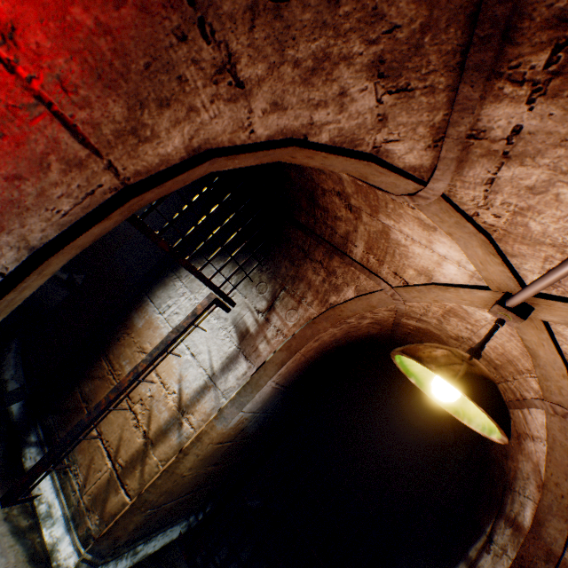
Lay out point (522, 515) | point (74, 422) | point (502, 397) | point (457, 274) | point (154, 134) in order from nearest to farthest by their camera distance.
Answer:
point (154, 134)
point (502, 397)
point (457, 274)
point (522, 515)
point (74, 422)

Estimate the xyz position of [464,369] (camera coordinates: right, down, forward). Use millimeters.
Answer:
(629, 298, 989)

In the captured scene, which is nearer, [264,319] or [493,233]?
[493,233]

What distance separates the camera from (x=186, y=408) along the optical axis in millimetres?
2277

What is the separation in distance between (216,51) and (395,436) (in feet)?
21.2

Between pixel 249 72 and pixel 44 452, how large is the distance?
10.7 ft

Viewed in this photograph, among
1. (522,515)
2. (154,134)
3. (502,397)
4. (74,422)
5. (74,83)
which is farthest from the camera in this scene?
(74,422)

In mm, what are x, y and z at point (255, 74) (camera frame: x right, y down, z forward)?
(-62, -451, 610)

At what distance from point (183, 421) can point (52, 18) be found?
2387 millimetres

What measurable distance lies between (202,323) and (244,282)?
526 mm

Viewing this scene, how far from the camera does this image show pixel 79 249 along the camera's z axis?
76cm

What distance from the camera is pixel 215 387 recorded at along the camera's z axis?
229 cm

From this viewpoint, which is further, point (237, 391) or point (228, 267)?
point (228, 267)

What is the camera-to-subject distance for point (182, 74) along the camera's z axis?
1.85ft

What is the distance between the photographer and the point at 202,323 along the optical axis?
101 inches

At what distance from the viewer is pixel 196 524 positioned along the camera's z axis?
2924 mm

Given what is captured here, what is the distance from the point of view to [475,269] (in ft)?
4.18

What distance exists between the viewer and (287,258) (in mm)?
2387

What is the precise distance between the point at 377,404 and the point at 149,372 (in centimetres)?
436

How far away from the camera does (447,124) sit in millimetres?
722

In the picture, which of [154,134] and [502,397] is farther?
[502,397]

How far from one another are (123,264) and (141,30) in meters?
3.13

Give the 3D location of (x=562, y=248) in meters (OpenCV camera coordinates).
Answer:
(0.88, -0.11, 0.90)
